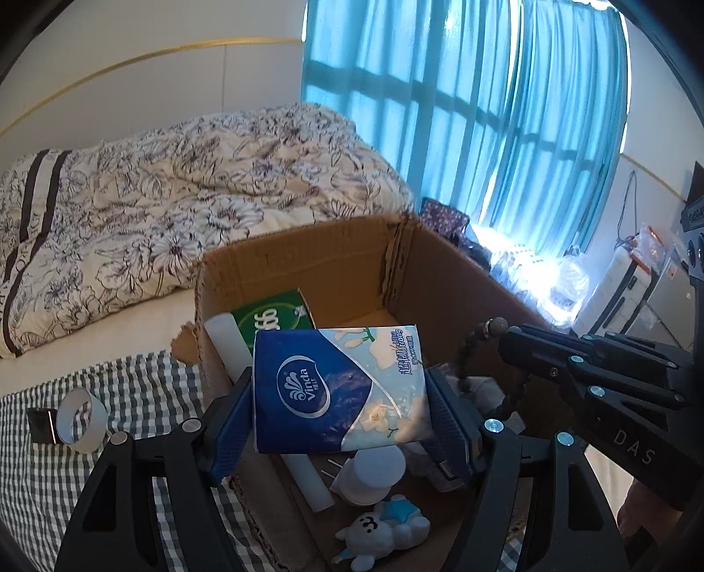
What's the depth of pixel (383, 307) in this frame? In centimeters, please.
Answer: 37.1
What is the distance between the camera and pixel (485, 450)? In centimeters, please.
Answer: 6.6
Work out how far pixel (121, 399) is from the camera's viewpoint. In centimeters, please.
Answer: 23.9
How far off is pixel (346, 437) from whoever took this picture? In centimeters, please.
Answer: 9.2
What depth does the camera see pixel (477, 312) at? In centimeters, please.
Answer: 23.0
